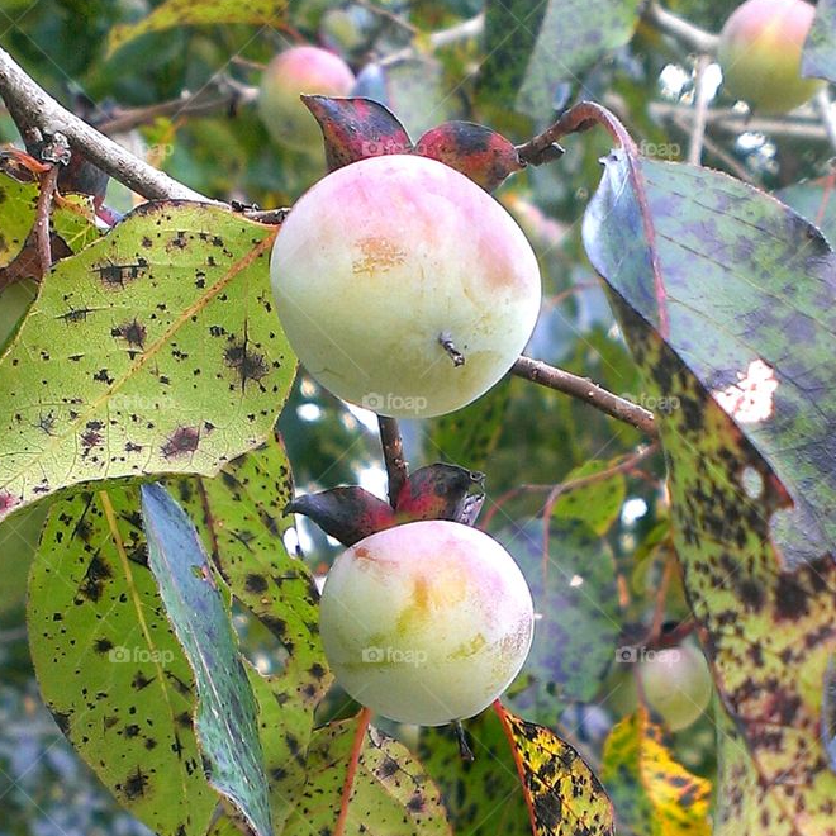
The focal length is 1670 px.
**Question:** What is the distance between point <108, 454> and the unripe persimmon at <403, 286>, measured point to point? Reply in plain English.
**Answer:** It comes to 4.4 centimeters.

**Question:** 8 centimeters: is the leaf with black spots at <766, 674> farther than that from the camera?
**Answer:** Yes.

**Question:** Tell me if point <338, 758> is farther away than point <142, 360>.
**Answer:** Yes.

